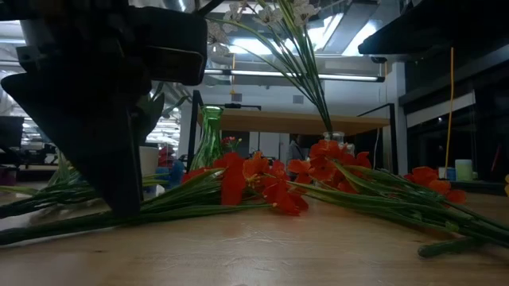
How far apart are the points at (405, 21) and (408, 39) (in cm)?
1.8
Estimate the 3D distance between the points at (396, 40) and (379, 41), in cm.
1.5
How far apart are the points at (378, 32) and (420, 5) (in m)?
0.040
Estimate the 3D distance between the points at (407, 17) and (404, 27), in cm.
0.9
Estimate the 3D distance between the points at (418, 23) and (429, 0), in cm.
2.0
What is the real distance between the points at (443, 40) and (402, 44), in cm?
3.4
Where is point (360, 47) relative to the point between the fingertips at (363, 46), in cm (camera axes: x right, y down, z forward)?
0.3, -0.4, 1.4
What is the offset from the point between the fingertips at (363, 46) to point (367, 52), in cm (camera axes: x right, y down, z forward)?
1.1, 0.2, 1.3
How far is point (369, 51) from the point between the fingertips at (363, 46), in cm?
1.8
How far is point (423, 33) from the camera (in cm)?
25.1
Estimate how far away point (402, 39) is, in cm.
26.0
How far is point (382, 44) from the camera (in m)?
0.269
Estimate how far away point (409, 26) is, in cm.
25.6
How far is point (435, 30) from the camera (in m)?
0.246
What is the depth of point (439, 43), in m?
0.247
